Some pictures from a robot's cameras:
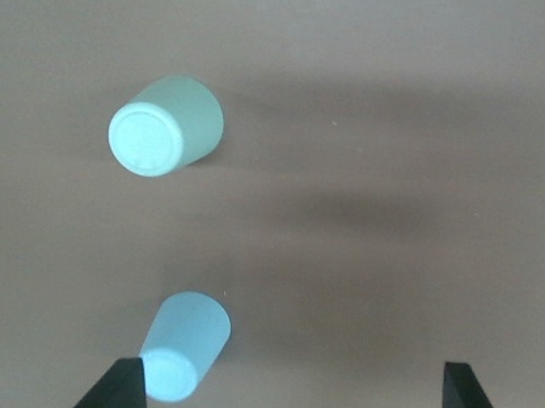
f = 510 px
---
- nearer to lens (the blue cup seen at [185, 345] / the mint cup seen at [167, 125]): the mint cup
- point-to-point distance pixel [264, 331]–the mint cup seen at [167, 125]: 0.248 metres
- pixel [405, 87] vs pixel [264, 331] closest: pixel [405, 87]
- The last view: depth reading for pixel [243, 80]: 0.436 metres
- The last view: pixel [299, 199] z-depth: 0.465 metres
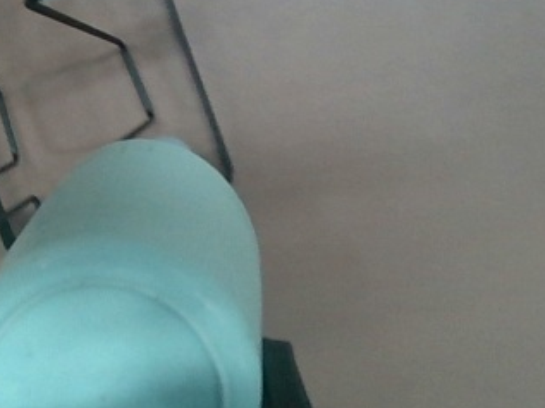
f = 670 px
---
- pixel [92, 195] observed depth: 0.144 metres
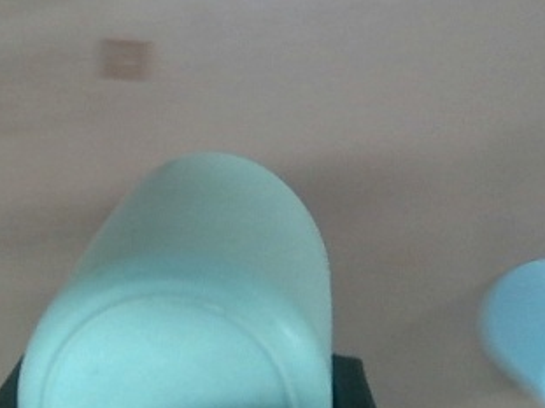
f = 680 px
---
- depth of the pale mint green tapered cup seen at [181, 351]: 0.116 metres
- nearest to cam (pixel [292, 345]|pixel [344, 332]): pixel [292, 345]
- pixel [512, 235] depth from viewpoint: 0.415 metres
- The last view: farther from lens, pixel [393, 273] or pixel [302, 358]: pixel [393, 273]
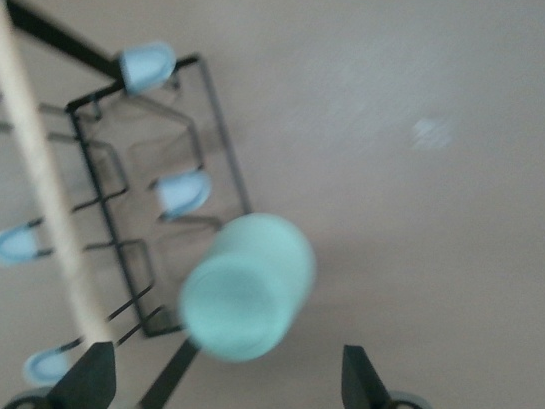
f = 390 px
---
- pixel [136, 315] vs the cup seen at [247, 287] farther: pixel [136, 315]
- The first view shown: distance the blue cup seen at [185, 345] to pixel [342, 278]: 0.155 metres
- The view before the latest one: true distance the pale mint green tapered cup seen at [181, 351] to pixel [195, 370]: 0.004 metres
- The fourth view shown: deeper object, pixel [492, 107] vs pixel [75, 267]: pixel [492, 107]
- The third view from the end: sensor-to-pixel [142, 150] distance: 0.183 metres
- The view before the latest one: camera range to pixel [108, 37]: 0.388 metres
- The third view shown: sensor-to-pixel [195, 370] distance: 0.116 metres
